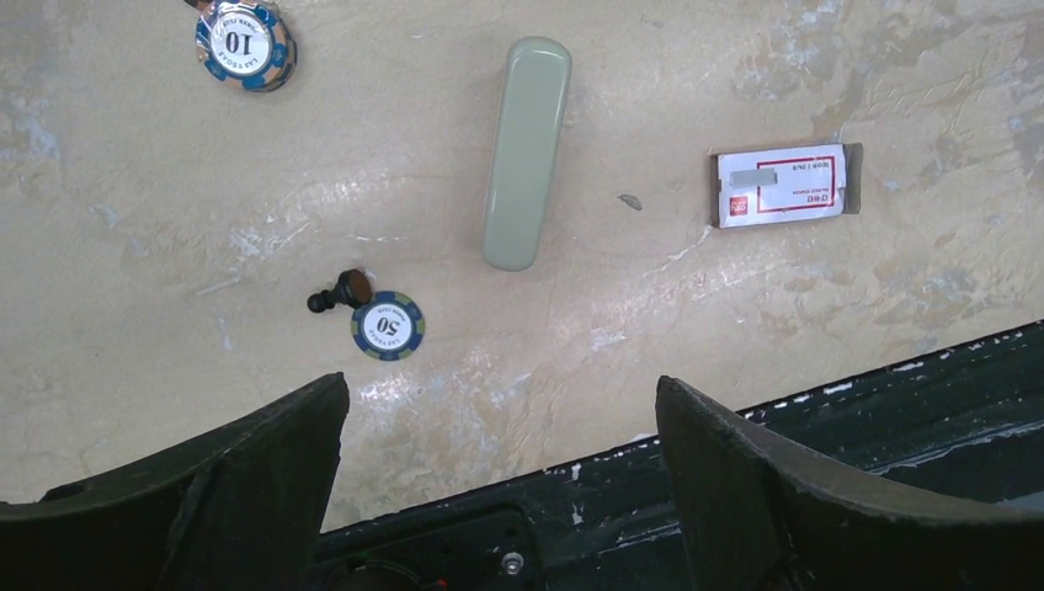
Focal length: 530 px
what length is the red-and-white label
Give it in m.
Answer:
0.073
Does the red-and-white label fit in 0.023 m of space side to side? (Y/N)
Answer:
N.
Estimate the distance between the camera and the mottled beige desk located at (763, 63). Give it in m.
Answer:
0.278
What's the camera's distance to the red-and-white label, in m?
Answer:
0.280
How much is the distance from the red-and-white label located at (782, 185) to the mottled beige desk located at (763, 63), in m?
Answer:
0.065
